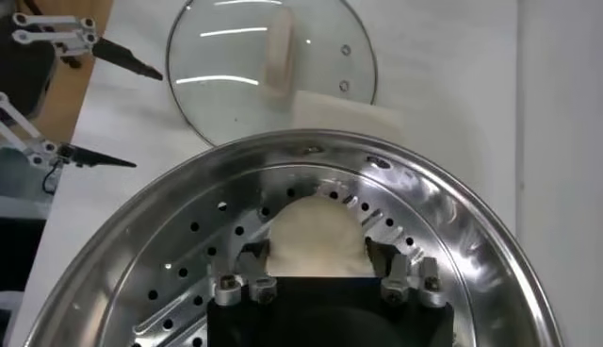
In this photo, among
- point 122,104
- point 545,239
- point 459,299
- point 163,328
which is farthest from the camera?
point 545,239

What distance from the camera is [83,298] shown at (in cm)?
15.9

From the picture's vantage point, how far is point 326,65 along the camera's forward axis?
43.2 cm

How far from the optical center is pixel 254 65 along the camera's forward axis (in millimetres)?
414

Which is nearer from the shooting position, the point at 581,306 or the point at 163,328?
the point at 163,328

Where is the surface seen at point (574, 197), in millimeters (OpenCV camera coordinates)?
(395, 33, 449)

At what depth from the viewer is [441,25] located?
1.556 ft

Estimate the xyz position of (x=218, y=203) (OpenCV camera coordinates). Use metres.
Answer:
(-0.062, 0.020, 0.218)

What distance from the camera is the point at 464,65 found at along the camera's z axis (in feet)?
1.536

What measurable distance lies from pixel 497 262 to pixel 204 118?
34.3 cm

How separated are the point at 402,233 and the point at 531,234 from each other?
0.970 ft

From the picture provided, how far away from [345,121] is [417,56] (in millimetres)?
318

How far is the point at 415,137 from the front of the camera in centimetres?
43.5

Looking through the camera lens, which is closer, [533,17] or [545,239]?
[545,239]

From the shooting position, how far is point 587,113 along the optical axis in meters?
0.479

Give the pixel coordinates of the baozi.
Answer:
(316, 238)

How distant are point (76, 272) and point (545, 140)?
1.870 feet

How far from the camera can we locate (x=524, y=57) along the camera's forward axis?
1.575 feet
